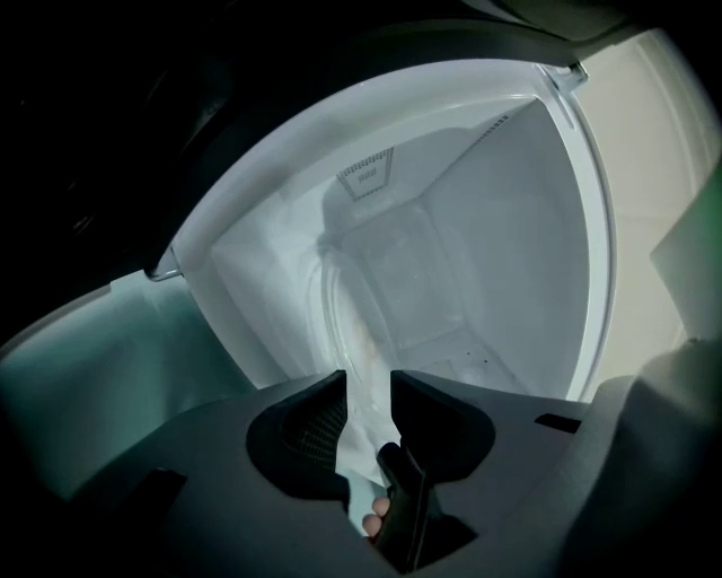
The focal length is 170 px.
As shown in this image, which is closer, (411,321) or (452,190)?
(452,190)

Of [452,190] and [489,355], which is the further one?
[489,355]

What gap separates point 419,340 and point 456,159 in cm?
33.6

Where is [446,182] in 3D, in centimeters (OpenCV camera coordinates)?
(10.1, -13.3, 18.3)

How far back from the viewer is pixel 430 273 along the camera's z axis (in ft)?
1.061

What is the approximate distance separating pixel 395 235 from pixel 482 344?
0.853ft

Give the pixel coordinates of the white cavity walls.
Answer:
(484,247)

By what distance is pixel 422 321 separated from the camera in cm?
35.3

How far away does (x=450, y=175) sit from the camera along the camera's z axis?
16.5 cm

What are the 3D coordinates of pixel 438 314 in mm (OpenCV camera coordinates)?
(155, 57, 344)

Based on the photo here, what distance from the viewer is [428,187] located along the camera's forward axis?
225mm

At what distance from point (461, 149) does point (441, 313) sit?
0.303m

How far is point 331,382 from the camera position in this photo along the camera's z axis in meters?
0.079

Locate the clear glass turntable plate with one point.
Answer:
(359,361)

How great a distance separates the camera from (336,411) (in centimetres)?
8.4

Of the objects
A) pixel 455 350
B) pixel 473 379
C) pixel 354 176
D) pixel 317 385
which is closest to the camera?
pixel 317 385

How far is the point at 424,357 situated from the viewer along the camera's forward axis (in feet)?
1.073

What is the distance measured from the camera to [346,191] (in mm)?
176

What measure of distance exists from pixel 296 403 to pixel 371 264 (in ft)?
0.959
